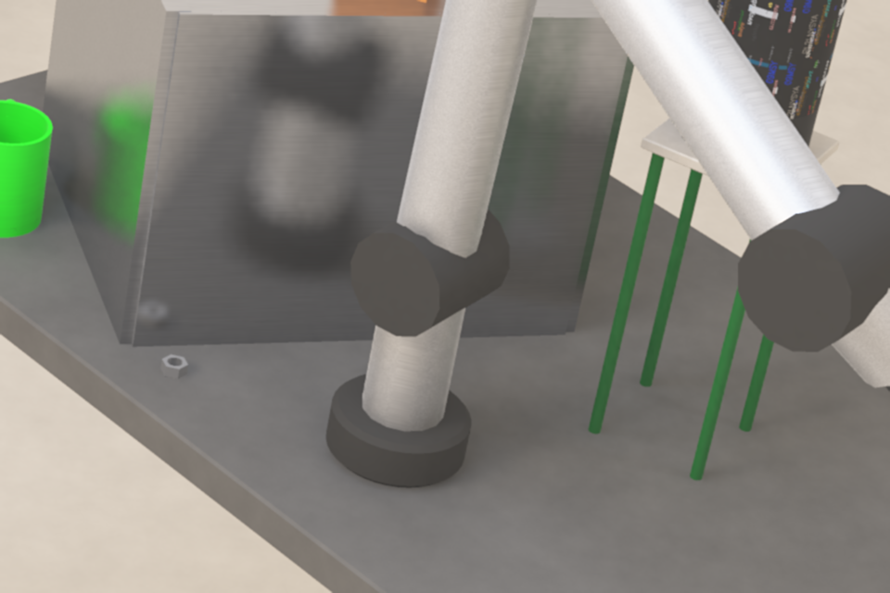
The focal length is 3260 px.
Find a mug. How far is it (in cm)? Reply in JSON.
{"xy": [22, 167], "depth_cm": 235.2}
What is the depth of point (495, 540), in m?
2.160
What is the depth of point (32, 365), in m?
3.690
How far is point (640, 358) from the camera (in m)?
2.386
